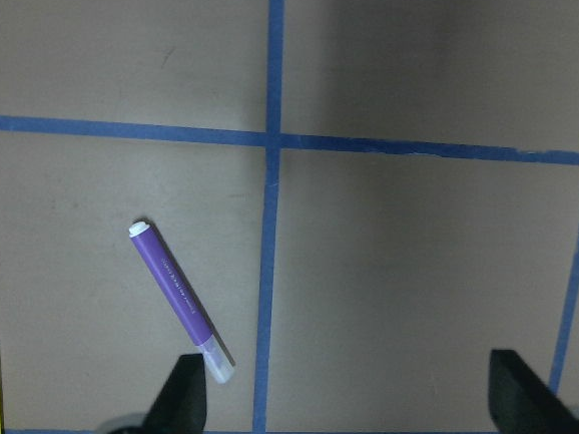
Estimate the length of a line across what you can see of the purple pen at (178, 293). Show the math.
Actual span ≈ 13.6 cm
Edges: (136, 222), (229, 378)
Apparent span = √((229 - 136)² + (378 - 222)²) = 182 px
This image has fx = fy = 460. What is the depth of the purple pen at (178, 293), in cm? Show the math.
Distance = focal length · actual span / apparent span = 460 · 13.6 / 182 = 34.4 cm
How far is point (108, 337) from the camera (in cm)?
34.1
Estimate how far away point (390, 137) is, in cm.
32.5
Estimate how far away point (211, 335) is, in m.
0.342
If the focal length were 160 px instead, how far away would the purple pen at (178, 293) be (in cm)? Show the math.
Distance = focal length · actual span / apparent span = 160 · 13.6 / 182 = 12.0 cm
